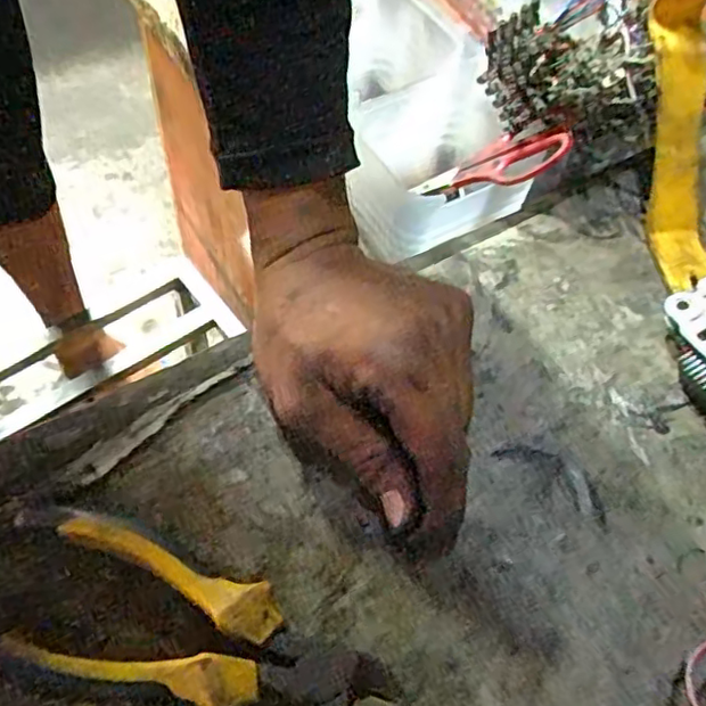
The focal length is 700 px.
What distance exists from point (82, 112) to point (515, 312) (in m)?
1.190

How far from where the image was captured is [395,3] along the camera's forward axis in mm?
476

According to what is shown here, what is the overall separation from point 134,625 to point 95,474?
0.210ft

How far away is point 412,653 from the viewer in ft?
0.871

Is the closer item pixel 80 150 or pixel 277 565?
pixel 277 565

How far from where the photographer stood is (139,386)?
12.47 inches

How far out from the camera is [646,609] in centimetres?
28.4

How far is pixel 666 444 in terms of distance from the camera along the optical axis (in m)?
0.325

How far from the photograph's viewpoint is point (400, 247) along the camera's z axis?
40.9 cm

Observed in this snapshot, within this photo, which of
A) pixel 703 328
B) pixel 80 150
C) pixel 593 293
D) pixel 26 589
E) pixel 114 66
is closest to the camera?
pixel 26 589

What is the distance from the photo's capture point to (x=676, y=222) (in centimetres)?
38.9

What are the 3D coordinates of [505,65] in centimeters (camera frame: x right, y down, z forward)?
(8.4, -16.0, 38.6)

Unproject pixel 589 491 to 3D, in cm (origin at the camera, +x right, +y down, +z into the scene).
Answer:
(10.3, 6.0, 30.8)

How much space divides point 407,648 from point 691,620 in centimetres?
11.6

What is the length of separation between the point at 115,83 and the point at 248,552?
123.8 centimetres

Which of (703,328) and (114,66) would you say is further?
(114,66)

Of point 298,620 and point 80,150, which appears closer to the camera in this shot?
point 298,620

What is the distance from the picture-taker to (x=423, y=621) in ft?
0.889

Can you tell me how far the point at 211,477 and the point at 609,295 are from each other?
226mm

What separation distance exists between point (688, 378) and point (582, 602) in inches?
4.91

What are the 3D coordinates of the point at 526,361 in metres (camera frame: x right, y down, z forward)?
(0.086, 0.004, 0.348)

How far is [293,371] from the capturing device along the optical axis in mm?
279

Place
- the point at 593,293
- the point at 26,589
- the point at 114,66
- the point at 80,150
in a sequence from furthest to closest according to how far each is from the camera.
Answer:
1. the point at 114,66
2. the point at 80,150
3. the point at 593,293
4. the point at 26,589
